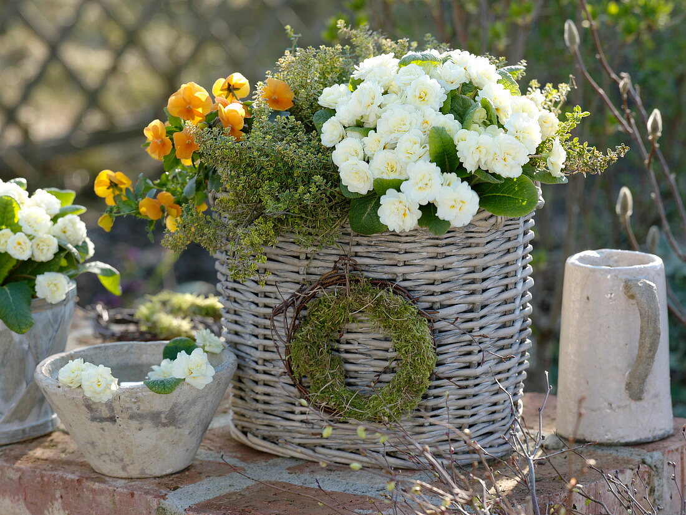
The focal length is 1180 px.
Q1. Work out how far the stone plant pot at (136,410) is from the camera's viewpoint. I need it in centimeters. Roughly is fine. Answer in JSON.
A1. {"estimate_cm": 127}

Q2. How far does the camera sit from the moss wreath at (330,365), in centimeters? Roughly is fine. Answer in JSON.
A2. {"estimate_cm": 130}

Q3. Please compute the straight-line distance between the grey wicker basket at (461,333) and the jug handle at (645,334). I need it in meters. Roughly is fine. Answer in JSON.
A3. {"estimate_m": 0.22}

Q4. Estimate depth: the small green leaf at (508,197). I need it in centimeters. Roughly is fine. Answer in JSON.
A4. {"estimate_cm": 124}

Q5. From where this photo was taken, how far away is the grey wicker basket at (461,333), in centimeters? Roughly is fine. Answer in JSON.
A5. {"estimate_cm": 130}

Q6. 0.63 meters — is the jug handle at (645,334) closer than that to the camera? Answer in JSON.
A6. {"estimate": false}

